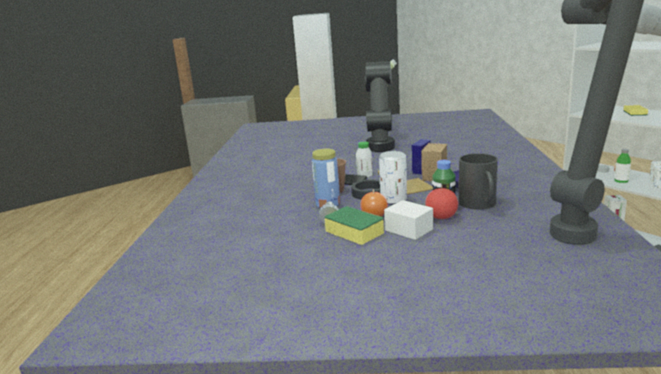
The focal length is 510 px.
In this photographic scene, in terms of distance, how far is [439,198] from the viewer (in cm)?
115.4

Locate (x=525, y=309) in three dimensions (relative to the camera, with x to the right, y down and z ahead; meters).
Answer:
(0.317, 0.199, 0.832)

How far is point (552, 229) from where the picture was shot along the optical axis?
1.05 metres

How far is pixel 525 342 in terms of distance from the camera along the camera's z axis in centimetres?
75.6

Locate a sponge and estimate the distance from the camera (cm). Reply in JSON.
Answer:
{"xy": [354, 225], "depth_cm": 109.7}

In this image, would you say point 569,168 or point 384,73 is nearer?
point 569,168

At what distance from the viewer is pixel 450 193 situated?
1164 millimetres

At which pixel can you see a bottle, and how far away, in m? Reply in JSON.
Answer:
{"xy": [364, 159], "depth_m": 1.486}

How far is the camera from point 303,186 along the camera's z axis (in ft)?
4.82

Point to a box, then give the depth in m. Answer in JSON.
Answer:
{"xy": [432, 158], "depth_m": 1.404}

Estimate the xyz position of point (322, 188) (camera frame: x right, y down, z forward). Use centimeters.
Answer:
(-2.1, 0.3, 127.2)

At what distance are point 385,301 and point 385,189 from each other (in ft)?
1.47

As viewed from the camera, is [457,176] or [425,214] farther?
[457,176]

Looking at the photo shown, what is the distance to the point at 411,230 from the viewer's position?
43.18 inches

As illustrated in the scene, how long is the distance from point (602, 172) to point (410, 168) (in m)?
1.42

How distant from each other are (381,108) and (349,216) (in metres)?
0.67

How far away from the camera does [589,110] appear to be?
984 mm

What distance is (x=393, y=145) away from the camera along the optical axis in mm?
1746

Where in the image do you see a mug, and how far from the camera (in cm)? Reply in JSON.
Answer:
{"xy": [477, 181], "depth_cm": 119.8}

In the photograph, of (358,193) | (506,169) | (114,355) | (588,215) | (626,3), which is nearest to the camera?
(114,355)

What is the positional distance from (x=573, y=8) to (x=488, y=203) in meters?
0.46
